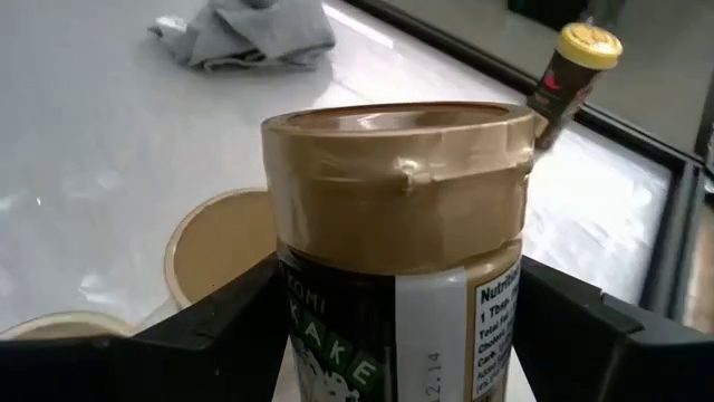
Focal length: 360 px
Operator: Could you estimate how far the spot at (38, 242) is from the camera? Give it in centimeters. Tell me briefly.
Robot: About 24.3 cm.
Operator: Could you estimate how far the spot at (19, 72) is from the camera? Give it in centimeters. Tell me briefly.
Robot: About 33.8 cm.
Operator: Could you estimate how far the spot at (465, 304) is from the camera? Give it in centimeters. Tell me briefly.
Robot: About 7.0 cm.
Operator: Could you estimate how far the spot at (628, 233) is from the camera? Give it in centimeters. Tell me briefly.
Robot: About 32.5 cm.
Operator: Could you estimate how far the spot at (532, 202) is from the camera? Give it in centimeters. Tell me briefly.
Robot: About 33.1 cm.
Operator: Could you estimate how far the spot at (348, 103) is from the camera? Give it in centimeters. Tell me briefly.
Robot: About 37.3 cm.
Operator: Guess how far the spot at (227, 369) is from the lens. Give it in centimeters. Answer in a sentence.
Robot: It's 6.1 cm away.
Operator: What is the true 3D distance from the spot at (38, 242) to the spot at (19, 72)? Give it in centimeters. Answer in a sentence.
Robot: I'd say 20.6 cm.
